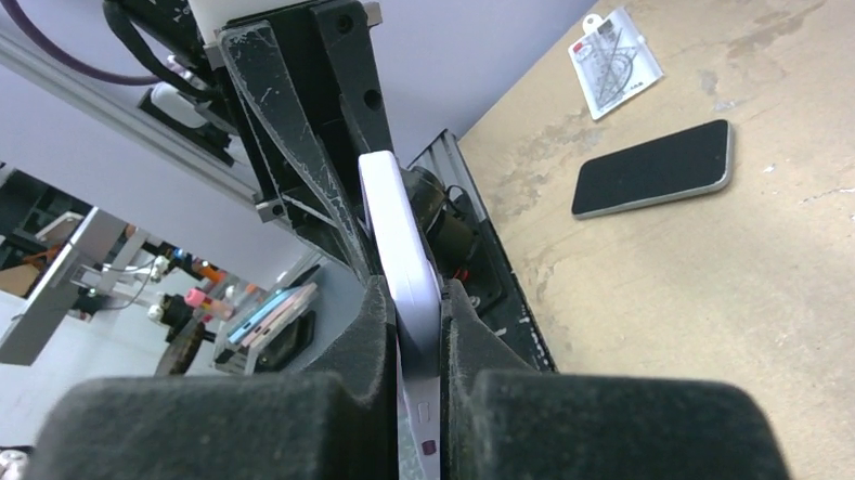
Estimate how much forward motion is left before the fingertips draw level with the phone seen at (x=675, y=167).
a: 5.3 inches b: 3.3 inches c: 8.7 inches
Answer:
c
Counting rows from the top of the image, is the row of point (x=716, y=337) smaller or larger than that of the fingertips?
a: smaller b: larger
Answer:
b
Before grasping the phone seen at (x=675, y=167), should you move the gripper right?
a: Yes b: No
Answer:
a
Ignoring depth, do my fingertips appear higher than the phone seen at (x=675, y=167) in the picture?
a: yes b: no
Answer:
b
